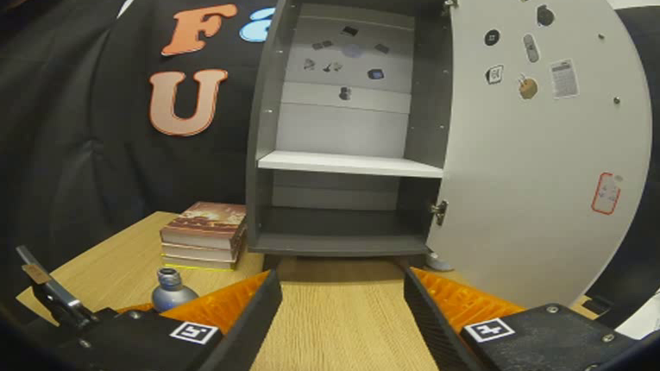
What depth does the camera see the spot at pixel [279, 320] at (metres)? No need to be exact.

0.46

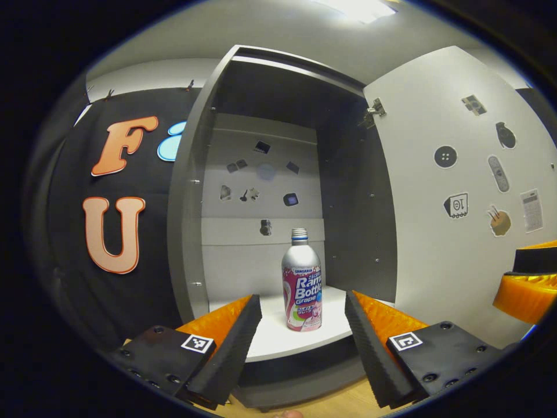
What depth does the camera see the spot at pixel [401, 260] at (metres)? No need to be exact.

0.28

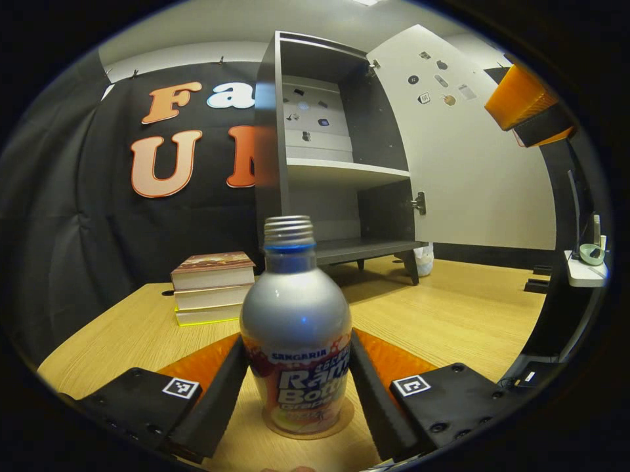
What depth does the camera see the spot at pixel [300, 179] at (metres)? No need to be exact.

0.50

